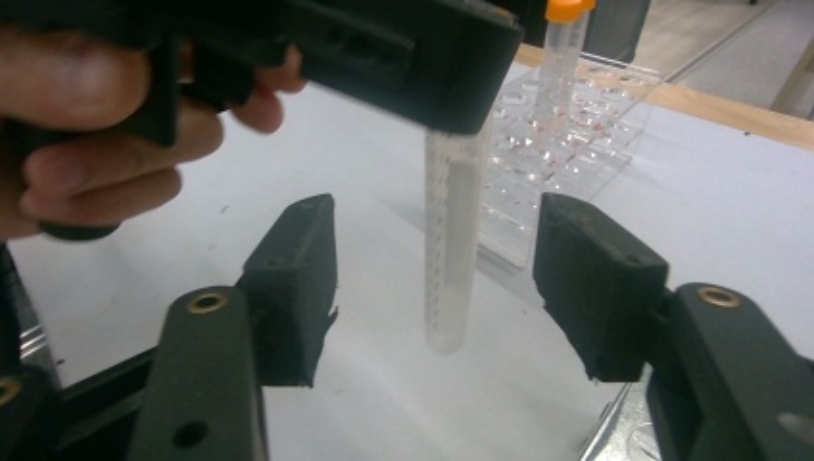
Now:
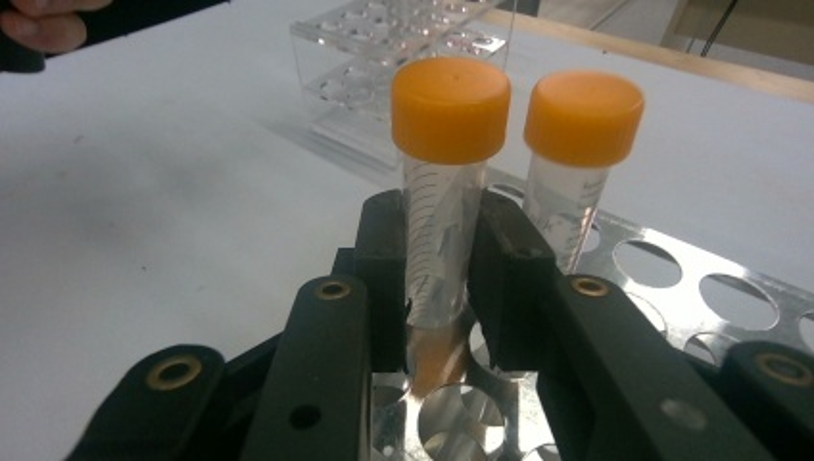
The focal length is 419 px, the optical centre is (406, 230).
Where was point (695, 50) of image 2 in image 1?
out of view
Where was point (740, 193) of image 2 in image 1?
out of view
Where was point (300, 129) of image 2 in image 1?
[425, 214]
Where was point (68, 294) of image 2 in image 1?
hidden
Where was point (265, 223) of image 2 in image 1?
[396, 323]
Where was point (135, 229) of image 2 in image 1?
hidden
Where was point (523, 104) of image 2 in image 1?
[658, 199]
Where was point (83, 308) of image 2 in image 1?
hidden
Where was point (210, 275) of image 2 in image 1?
[346, 378]
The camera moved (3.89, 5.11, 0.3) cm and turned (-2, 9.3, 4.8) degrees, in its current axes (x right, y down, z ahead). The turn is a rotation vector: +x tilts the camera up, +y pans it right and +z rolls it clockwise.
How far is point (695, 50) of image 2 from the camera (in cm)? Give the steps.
Match in image 1: out of view, so can't triangulate
Depth by eye ≈ 129.0 cm
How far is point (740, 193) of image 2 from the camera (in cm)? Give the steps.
Match in image 1: out of view, so can't triangulate
Depth by eye ≈ 25.4 cm
